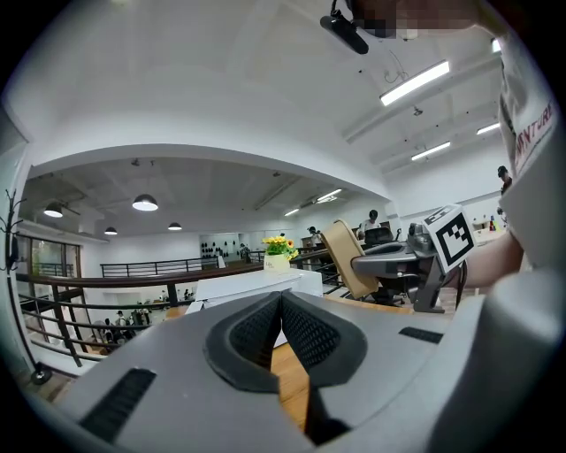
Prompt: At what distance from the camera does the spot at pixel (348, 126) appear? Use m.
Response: I'd estimate 2.39 metres.

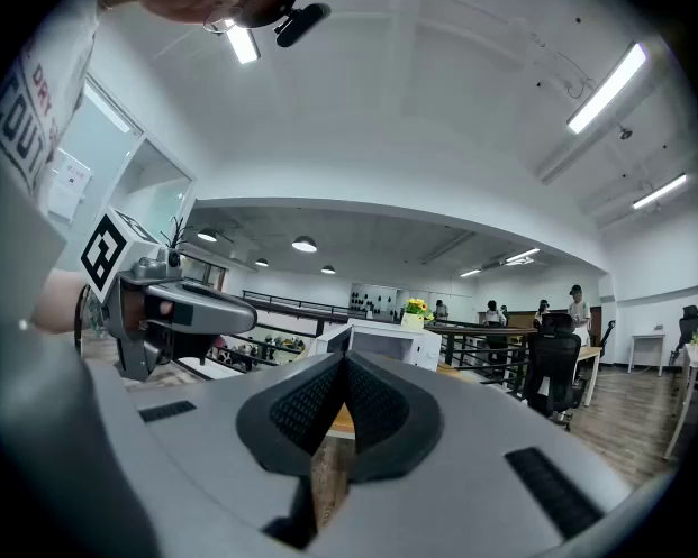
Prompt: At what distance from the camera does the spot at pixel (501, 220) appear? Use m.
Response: I'd estimate 1.58 metres.

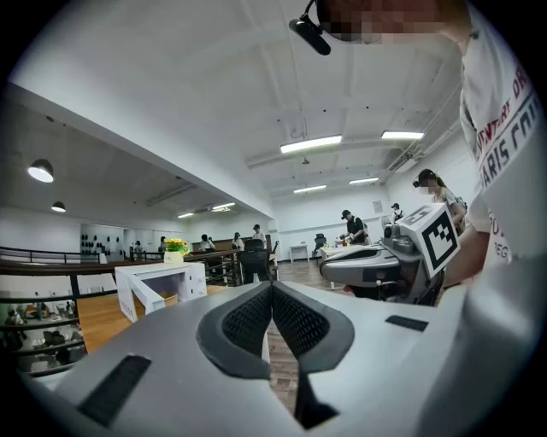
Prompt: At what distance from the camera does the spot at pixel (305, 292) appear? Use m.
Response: I'd estimate 0.08 metres.

